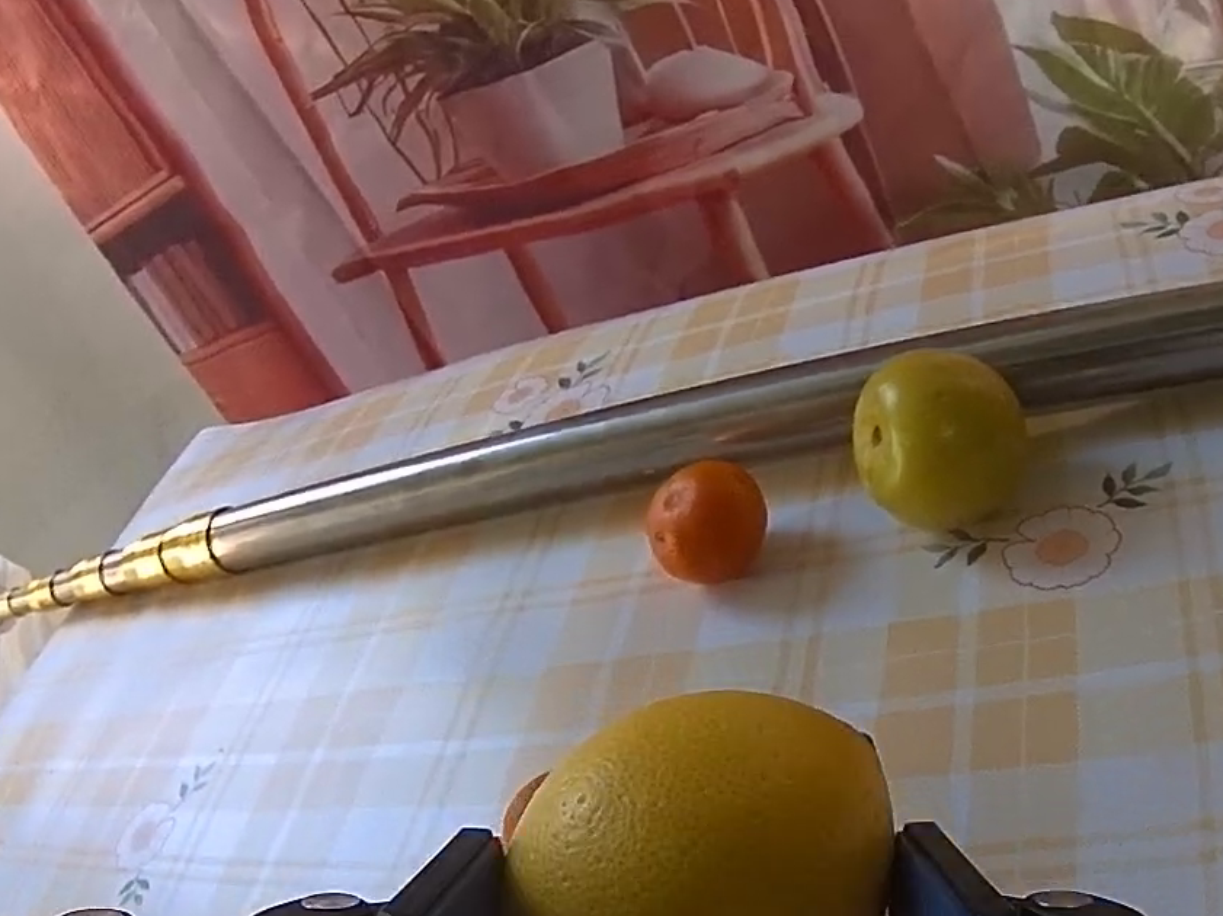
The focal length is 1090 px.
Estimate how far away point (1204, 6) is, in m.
0.536
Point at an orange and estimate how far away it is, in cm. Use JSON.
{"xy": [703, 521], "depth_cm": 30.2}
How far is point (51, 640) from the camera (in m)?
0.523
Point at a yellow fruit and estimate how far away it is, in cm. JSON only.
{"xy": [694, 876], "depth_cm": 12.0}
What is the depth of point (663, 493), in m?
0.311
